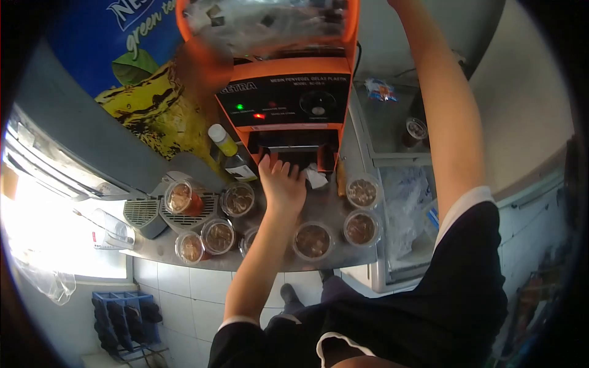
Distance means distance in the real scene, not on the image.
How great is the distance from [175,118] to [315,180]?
0.40 m

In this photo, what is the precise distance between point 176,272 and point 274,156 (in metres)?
1.44

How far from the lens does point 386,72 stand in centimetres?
70.1

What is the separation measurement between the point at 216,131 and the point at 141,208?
48.2 centimetres

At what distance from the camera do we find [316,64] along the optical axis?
0.714ft

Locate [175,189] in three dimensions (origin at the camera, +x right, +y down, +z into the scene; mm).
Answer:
(-305, 17, 423)

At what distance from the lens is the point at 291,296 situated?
43.96 inches

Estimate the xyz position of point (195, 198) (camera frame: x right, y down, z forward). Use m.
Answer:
(-0.248, 0.037, 0.432)

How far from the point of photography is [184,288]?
1.22 m

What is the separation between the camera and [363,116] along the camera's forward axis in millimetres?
674

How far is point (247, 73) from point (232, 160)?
224 mm

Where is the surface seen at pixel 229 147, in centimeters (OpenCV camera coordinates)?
(-13.2, -7.3, 37.0)

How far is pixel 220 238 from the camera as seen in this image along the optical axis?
442 mm

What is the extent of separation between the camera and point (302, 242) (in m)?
0.41

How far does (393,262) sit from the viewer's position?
0.51 meters

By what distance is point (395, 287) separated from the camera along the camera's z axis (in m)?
0.46

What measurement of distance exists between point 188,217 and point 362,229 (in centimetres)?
47.7
